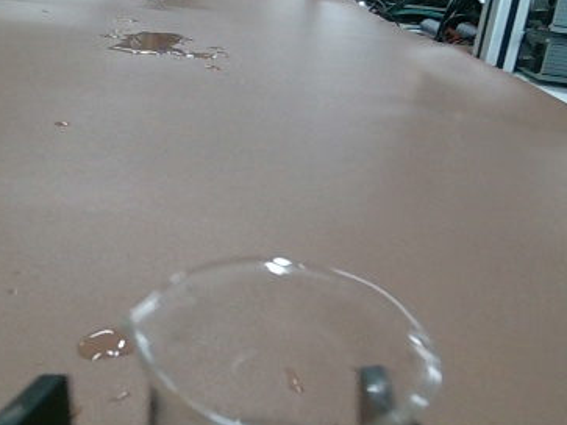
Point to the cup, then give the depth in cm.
[277, 388], 18 cm
